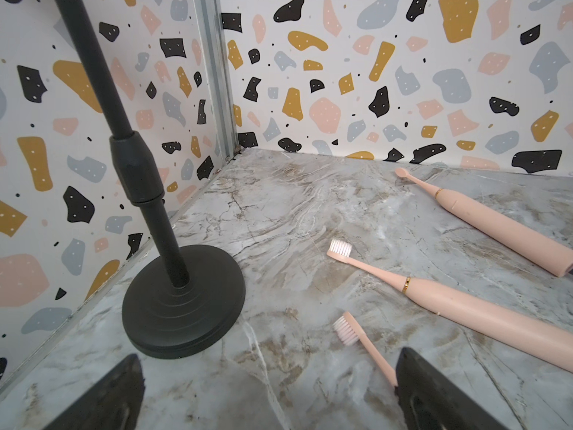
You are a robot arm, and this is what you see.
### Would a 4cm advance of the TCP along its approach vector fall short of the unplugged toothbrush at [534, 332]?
Yes

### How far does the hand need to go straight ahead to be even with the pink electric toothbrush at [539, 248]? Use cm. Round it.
The forward distance from the fingertips along the gripper's pointing direction to the pink electric toothbrush at [539, 248] is 14cm.

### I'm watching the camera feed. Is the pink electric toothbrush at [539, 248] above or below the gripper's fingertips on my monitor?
The pink electric toothbrush at [539, 248] appears above the gripper's fingertips in the shot.

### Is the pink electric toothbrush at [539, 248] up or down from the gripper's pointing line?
For pointing at the pink electric toothbrush at [539, 248], the required vertical shift in the gripper's own frame is down.

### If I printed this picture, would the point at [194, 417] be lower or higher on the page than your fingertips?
In the picture, the point at [194, 417] appears lower than the fingertips.

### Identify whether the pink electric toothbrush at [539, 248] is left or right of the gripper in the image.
To line up with the pink electric toothbrush at [539, 248], the gripper must shift right.

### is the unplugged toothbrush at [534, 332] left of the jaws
No

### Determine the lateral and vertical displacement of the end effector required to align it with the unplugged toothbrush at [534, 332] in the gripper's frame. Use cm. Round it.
Aligning the claw with the unplugged toothbrush at [534, 332] in the gripper frame takes 19cm to the right and 6cm down.

